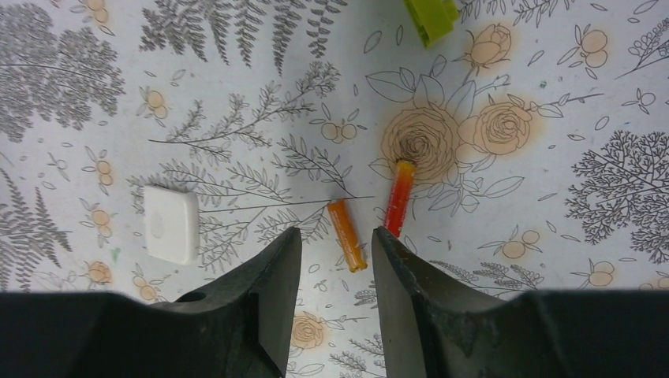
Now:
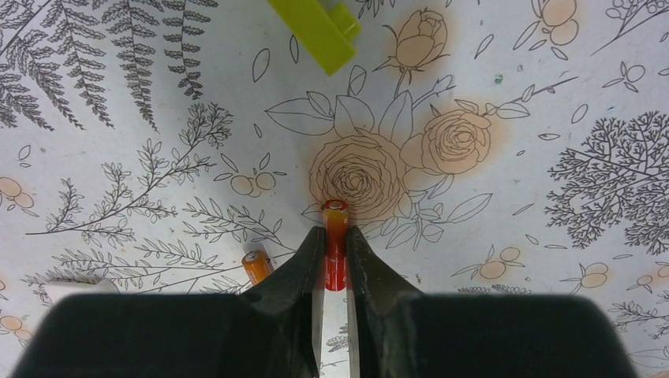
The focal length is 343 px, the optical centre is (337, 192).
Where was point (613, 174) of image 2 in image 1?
[624, 180]
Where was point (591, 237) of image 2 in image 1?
[601, 235]
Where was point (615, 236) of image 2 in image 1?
[623, 238]
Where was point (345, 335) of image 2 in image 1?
[373, 290]
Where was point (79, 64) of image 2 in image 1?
[245, 18]
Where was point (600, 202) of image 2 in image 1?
[612, 203]
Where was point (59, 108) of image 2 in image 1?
[218, 46]
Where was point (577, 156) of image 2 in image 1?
[597, 158]
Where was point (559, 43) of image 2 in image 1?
[592, 66]
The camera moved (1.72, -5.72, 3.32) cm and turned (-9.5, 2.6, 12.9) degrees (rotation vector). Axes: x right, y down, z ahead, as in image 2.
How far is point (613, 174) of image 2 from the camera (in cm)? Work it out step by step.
In image 1: (624, 180)
Lens distortion: small
Without the rotation = (624, 180) rotated by (9.5, -2.6, -12.9) degrees = (592, 61)
Parallax in y = 61 − 174 = -113 px
Pixels from centre = 61 − 192 = -131 px
Depth = (focal length × move down − pixels from centre × move ahead) ÷ parallax = (343 × (-5.72) − (-131) × 3.32) ÷ (-113) = (-1961.96 − (-434.92)) ÷ (-113) = -1527.04 ÷ (-113) = 13.5 cm
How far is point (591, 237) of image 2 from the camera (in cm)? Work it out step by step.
In image 1: (601, 235)
Lens distortion: small
Without the rotation = (601, 235) rotated by (9.5, -2.6, -12.9) degrees = (575, 121)
Parallax in y = 121 − 237 = -116 px
Pixels from centre = 121 − 192 = -71 px
Depth = (focal length × move down − pixels from centre × move ahead) ÷ parallax = (343 × (-5.72) − (-71) × 3.32) ÷ (-116) = (-1961.96 − (-235.72)) ÷ (-116) = -1726.24 ÷ (-116) = 14.9 cm
